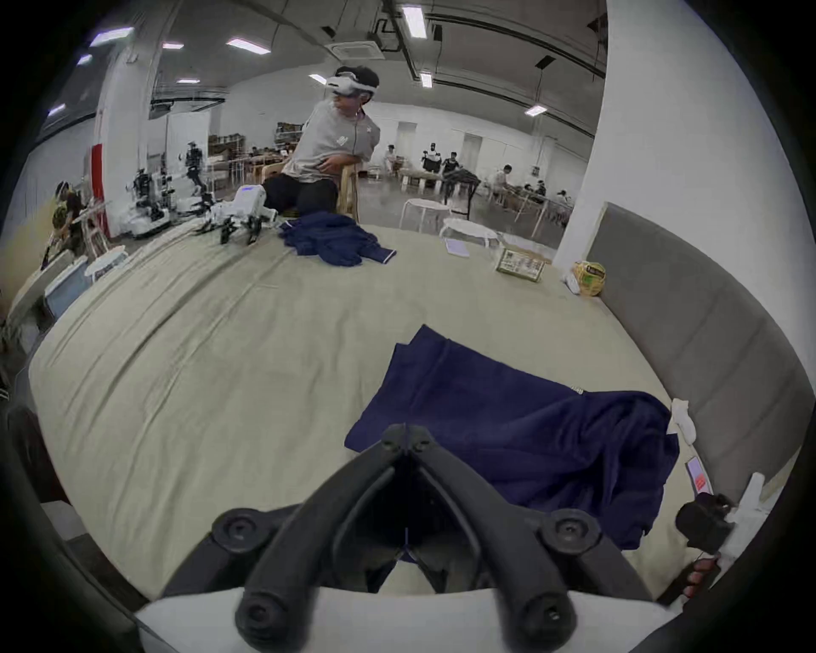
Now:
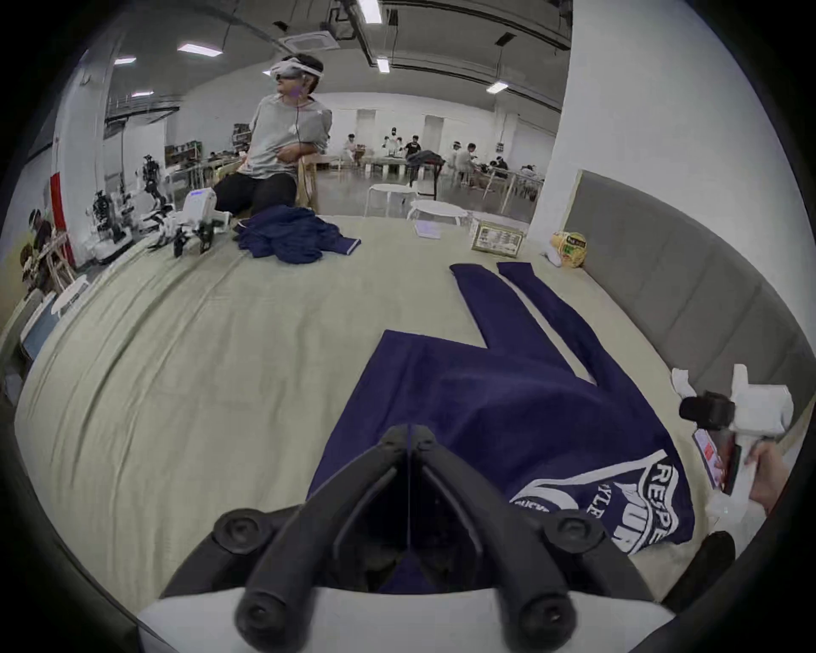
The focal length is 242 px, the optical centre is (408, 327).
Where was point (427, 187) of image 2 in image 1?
[461, 206]
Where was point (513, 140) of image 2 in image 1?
[549, 165]
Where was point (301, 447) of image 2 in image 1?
[333, 415]
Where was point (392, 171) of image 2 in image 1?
[428, 186]
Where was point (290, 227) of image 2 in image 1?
[334, 232]
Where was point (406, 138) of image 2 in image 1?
[445, 154]
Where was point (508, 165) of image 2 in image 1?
[543, 189]
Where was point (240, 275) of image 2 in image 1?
[286, 269]
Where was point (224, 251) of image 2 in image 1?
[270, 245]
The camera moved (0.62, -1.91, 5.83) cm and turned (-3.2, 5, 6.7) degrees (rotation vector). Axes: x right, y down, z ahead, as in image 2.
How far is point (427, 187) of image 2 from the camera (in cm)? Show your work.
In image 1: (461, 206)
Lens distortion: too large to triangulate
Depth by eye ≈ 263.4 cm
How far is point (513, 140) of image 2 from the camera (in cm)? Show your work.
In image 1: (549, 165)
Lens distortion: too large to triangulate
Depth by eye ≈ 588.1 cm
